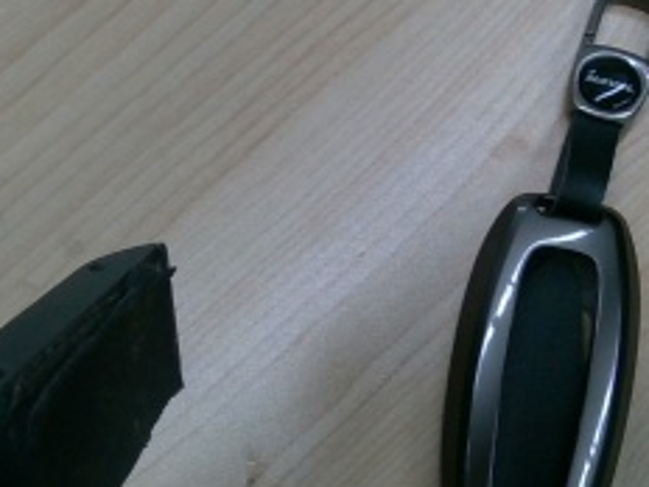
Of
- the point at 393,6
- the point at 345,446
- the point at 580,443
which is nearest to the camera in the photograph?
the point at 580,443

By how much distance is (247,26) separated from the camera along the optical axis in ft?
0.59

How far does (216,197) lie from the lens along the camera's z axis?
17.1cm

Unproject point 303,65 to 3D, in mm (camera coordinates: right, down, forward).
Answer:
(-6, -51, 174)

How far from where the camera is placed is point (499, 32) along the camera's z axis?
16.6 cm

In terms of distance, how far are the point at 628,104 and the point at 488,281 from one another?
2.36 inches

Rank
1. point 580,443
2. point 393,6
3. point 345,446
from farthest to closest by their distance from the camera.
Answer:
point 393,6 → point 345,446 → point 580,443

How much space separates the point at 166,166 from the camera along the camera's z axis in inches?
6.92

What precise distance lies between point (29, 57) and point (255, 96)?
7.2 centimetres

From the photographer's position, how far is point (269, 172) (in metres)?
0.17

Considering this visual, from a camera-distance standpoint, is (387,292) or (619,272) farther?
(387,292)

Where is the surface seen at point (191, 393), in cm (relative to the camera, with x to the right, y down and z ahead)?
(-3.4, 3.9, 16.2)

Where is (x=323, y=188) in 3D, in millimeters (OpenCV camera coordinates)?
(0, -15, 166)

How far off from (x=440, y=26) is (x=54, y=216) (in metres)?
0.12

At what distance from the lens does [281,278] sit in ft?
0.54

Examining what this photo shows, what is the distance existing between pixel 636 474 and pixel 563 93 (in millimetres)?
99

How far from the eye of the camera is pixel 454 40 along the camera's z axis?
6.60 inches

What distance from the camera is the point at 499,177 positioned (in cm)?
15.8

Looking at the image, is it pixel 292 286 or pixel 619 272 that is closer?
pixel 619 272

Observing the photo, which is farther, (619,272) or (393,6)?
(393,6)

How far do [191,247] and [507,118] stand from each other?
0.09 m

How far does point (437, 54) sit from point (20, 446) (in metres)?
0.14

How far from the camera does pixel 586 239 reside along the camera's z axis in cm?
13.6
